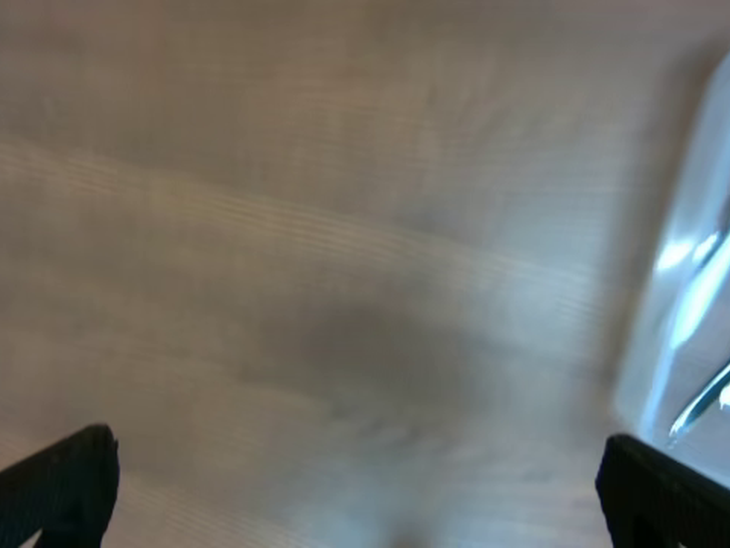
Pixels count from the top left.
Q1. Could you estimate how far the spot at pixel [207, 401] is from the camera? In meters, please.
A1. That's 0.454 m.

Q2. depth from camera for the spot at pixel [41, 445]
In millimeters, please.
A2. The depth is 485 mm.

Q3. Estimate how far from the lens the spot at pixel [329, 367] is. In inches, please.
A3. That's 17.1 in.

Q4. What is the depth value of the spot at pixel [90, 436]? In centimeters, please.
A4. I'd say 8.6 cm.

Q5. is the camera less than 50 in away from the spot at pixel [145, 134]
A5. Yes.

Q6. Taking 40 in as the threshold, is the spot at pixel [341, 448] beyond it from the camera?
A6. No.

